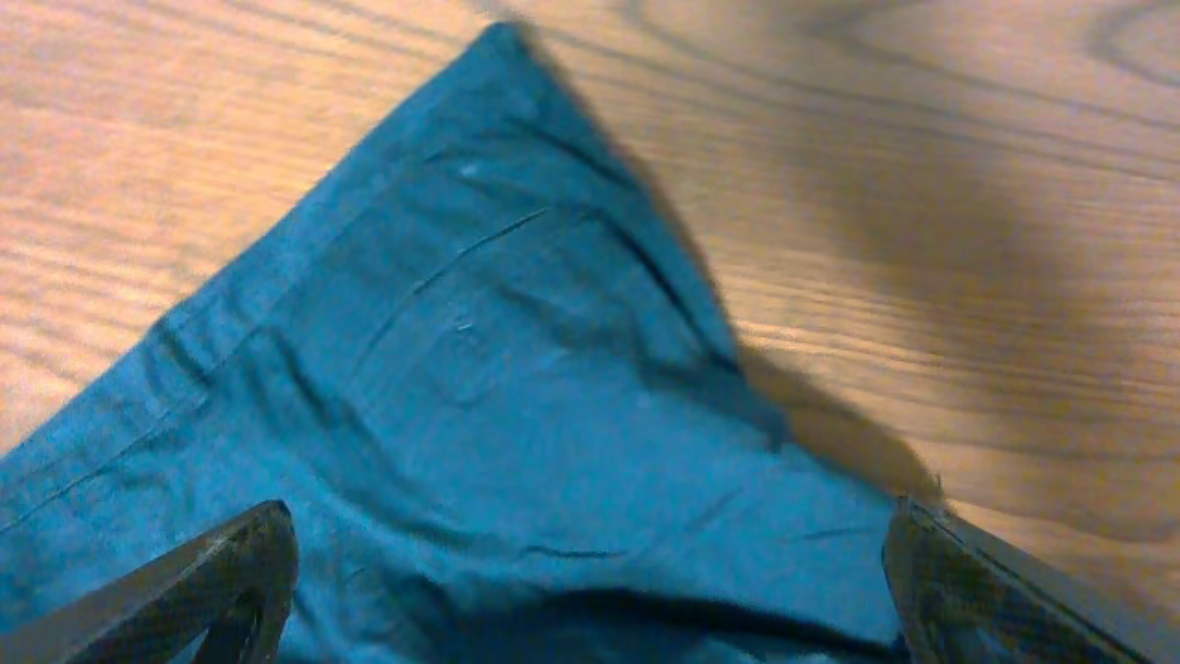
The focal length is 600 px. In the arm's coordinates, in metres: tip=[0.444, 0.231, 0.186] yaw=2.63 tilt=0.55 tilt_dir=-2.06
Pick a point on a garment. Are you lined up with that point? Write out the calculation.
Garment: pixel (445, 371)
Going straight down, the gripper lands at: (590, 460)
Offset right in the image ~ -0.060 m
Offset up in the image ~ 0.036 m
Image right, in the arm's axes = (cos(yaw), sin(yaw)) = (cos(2.63), sin(2.63)) = (-0.872, 0.490)
Image up, in the arm's axes = (-sin(yaw), cos(yaw)) = (-0.490, -0.872)
Move = offset right * image right + offset up * image up = -0.060 * (-0.872, 0.490) + 0.036 * (-0.490, -0.872) = (0.035, -0.061) m
Target = tip + move = (0.444, 0.231) + (0.035, -0.061) = (0.479, 0.170) m
Length of the move = sqrt(0.035**2 + (-0.061)**2) = 0.070 m
Lined up (within 0.02 m)? 0.070 >= 0.02, so no
